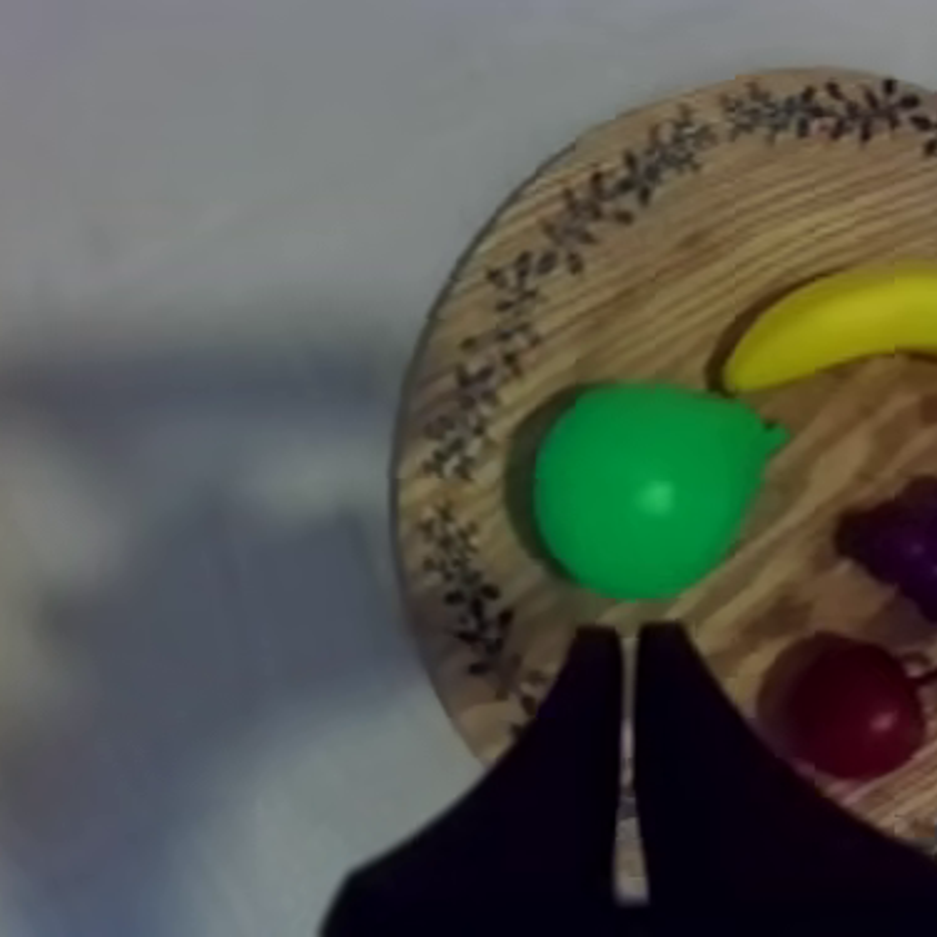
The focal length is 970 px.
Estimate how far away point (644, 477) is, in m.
0.289
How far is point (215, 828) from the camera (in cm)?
33.1
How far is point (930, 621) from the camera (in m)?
0.365
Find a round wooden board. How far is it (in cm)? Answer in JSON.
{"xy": [786, 178], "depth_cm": 34.5}
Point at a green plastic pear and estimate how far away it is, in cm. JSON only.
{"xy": [654, 457], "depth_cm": 28.9}
